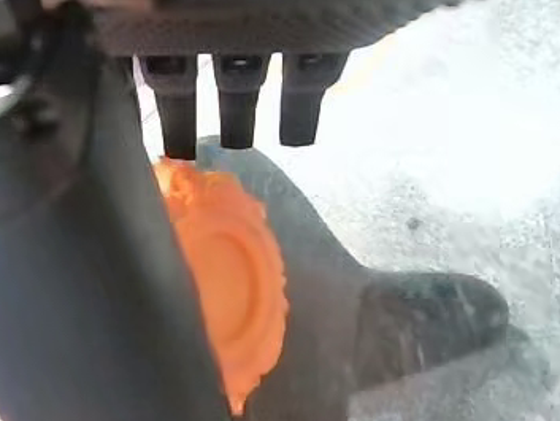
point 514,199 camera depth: 169 millimeters
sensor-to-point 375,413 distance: 166 millimeters
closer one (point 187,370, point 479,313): point 187,370
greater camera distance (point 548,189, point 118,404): point 548,189
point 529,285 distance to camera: 154 millimeters
